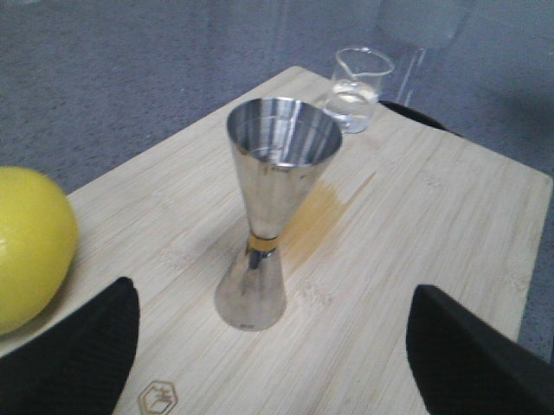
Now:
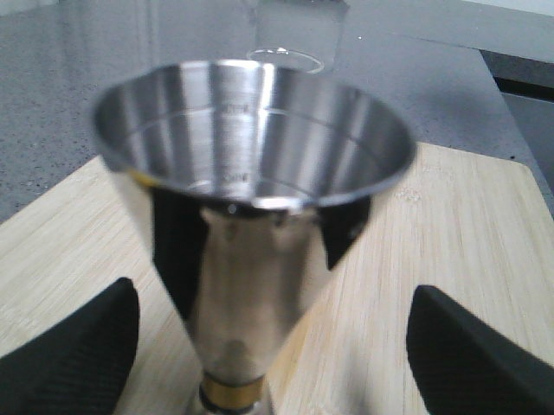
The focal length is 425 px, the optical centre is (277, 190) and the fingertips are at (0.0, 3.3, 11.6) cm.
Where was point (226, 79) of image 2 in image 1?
[279, 105]
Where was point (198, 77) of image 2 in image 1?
[268, 103]
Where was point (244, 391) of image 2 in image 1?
[265, 242]
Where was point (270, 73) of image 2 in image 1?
[298, 105]
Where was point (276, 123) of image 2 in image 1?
[297, 126]
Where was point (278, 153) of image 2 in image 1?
[296, 139]
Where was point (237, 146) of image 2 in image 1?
[280, 134]
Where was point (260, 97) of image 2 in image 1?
[293, 114]
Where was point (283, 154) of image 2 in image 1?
[298, 139]
